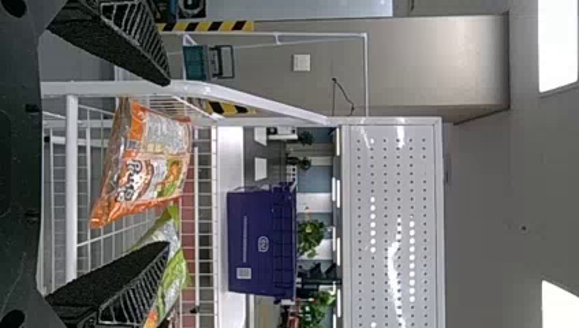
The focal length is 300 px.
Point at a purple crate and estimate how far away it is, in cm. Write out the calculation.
Location: (260, 208)
Edges: (261, 189), (261, 294)
Span in pixels = 294 - 189 = 105 px
Actual span ≈ 50.9 cm
Depth = focal length · actual span / span in pixels = 300 · 50.9 / 105 = 145.4 cm
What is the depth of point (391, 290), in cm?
57.4
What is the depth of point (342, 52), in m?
2.250
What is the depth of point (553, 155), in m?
1.784
